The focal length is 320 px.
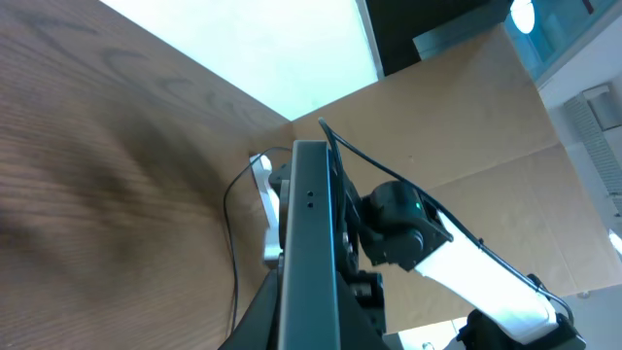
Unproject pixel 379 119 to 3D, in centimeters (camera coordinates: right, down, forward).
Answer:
(22.6, -19.4, 108.6)

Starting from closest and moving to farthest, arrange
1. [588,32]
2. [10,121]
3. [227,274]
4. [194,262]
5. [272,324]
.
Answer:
[272,324] → [10,121] → [194,262] → [227,274] → [588,32]

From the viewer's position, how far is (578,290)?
0.87 metres

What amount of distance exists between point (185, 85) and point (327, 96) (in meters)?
0.58

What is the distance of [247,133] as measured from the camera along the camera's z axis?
0.80 m

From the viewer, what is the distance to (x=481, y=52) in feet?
3.25

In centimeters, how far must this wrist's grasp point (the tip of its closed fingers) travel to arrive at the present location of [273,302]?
2.5

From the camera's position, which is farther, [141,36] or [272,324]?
[141,36]

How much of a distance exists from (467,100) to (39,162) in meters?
1.05

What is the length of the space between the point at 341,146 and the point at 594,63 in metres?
2.09

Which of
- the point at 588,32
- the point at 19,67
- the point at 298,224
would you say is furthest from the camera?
the point at 588,32

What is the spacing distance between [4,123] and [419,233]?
1.322ft

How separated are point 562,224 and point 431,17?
28.60 inches

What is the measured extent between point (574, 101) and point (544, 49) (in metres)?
0.58

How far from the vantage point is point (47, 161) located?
0.32 m

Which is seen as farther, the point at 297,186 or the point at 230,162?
the point at 230,162

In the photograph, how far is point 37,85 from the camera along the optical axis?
1.103 feet

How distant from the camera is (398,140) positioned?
1060mm

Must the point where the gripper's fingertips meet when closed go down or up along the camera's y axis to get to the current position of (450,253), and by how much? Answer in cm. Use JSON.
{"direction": "down", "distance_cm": 4.3}

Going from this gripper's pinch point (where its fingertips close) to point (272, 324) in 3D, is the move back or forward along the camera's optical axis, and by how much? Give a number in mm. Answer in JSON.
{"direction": "back", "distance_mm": 31}

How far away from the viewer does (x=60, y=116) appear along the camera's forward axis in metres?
0.35

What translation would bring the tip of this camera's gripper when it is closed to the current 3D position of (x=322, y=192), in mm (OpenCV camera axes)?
(4, -29, 2)

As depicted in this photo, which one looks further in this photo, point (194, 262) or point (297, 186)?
point (194, 262)

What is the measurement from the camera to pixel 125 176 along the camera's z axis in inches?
15.86

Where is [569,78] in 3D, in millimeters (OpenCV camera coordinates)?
(1812, -691, 2217)

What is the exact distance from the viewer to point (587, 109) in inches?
112.16

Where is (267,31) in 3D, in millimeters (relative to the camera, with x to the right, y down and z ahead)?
(-97, -305, 666)
